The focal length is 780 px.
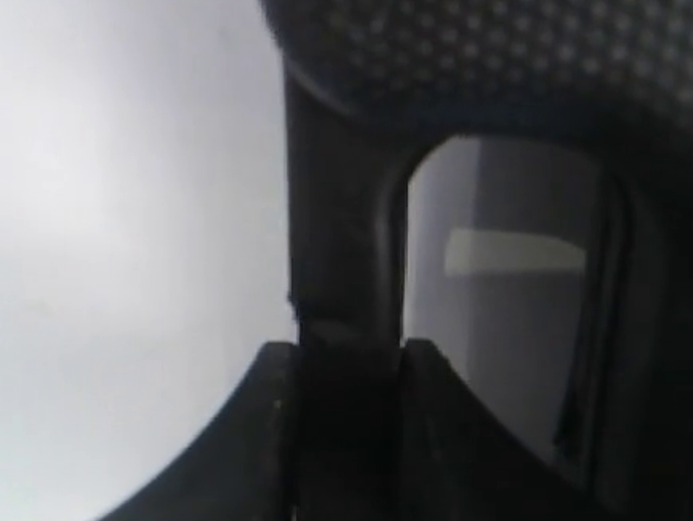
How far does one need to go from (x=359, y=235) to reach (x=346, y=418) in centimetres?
2.7

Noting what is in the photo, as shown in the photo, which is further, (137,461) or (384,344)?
(137,461)

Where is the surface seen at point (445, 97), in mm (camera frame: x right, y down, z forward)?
(11, -17, 83)

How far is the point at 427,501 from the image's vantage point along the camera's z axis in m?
0.083

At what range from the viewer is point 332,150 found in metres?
0.097

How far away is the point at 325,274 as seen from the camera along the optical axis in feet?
0.340

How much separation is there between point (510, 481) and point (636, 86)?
4.2cm

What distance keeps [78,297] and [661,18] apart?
0.119m

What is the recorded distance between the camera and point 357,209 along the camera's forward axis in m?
0.100

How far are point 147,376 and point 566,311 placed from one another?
0.083m

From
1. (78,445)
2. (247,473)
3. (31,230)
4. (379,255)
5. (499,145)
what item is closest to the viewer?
(247,473)

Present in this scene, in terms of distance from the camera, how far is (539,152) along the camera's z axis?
13.0 cm

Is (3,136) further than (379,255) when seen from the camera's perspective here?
Yes

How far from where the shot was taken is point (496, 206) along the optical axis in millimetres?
135

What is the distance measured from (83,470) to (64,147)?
0.074m

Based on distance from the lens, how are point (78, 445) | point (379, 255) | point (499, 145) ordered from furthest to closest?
1. point (78, 445)
2. point (499, 145)
3. point (379, 255)

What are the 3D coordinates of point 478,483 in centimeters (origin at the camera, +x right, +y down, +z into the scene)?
(1.3, 2.2, 7.9)

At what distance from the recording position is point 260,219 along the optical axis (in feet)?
0.467

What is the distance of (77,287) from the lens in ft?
0.508

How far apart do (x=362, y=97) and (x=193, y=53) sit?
57 millimetres

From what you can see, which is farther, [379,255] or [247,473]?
[379,255]

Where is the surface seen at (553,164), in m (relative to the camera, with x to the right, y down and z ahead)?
(0.035, -0.016, 0.131)

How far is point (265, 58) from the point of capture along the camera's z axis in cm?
13.0
